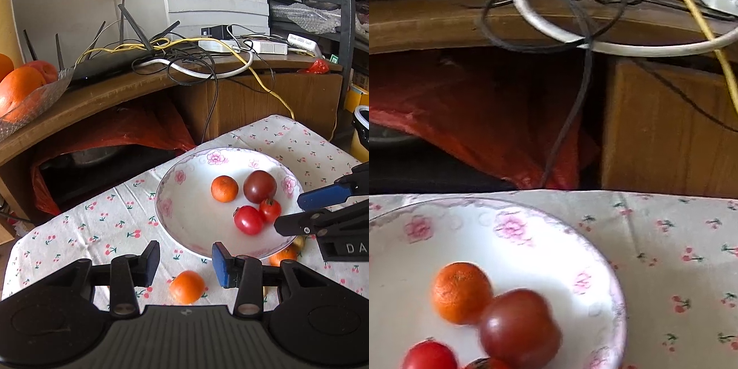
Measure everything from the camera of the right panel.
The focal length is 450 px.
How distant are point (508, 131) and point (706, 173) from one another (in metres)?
0.202

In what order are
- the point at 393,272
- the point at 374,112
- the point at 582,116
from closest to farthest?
1. the point at 393,272
2. the point at 374,112
3. the point at 582,116

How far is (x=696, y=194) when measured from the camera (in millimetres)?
364

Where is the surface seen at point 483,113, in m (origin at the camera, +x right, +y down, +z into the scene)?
(-0.065, -0.069, 0.429)

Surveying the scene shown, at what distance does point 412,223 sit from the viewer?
11.13 inches

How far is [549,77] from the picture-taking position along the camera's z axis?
52.2cm

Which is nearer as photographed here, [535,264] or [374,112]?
[535,264]

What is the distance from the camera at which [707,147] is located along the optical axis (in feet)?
1.124

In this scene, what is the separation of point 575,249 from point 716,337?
0.339 feet

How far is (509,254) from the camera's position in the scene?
28.2 centimetres

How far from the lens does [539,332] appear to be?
20.2cm

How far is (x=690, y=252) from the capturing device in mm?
306

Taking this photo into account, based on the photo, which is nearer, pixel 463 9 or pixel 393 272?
pixel 393 272

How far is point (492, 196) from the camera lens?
337 millimetres

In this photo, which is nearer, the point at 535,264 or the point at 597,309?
the point at 597,309

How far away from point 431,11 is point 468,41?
0.040 meters

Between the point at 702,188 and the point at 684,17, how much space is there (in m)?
0.139

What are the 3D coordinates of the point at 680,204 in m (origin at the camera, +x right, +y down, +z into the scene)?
(0.098, 0.012, 0.338)

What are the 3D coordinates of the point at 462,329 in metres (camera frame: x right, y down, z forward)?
(-0.050, 0.081, 0.238)

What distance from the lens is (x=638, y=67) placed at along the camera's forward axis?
1.043ft

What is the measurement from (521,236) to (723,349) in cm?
14.5

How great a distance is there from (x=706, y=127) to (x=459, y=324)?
0.765 ft

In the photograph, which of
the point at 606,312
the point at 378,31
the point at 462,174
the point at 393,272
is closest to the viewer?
the point at 606,312
